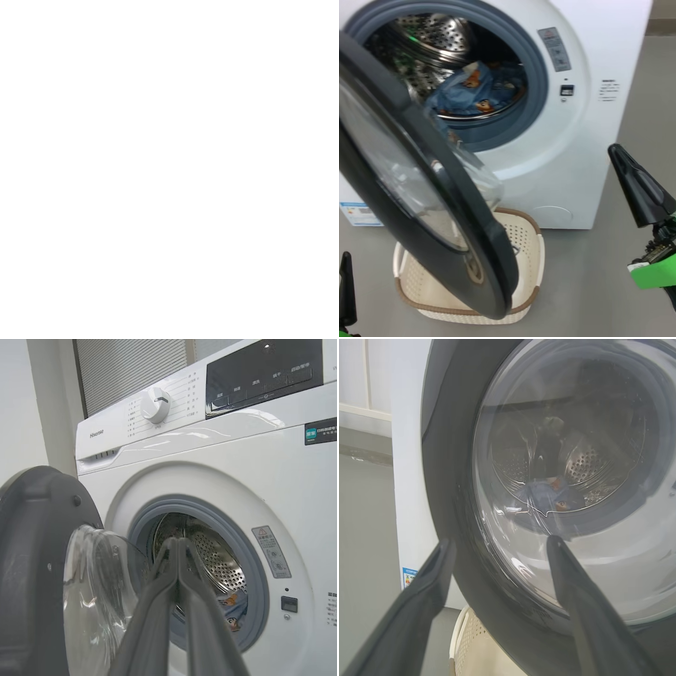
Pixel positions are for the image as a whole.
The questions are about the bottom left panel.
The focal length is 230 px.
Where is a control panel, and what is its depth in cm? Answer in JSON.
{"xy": [264, 376], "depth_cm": 29.5}
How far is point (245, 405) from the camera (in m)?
0.313
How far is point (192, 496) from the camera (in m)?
0.401
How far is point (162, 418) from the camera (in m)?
0.394
